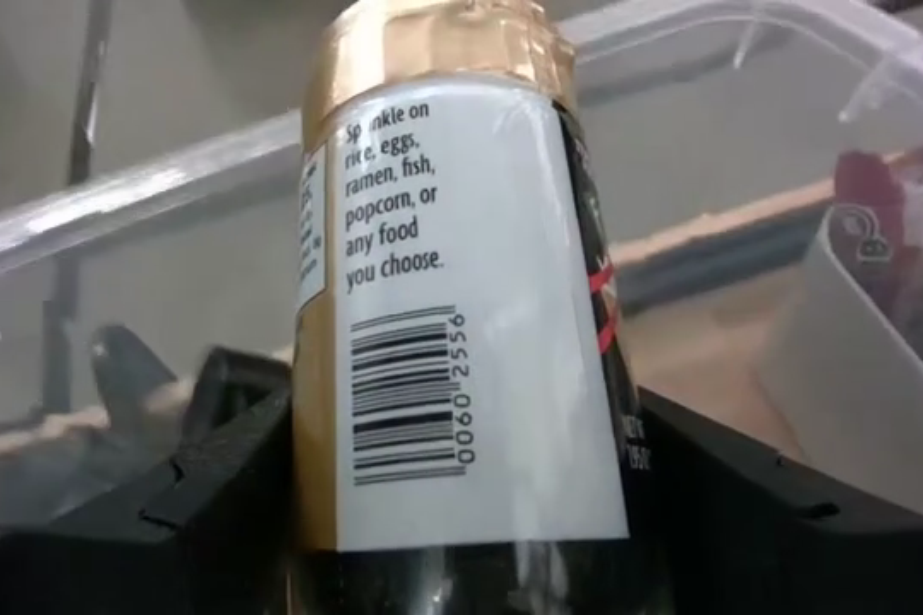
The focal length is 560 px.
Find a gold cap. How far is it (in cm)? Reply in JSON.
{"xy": [395, 41], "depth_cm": 9.6}
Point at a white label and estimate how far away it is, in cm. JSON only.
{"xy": [479, 460], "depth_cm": 7.2}
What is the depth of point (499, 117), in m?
0.09
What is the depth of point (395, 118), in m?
0.09
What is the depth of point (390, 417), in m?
0.08
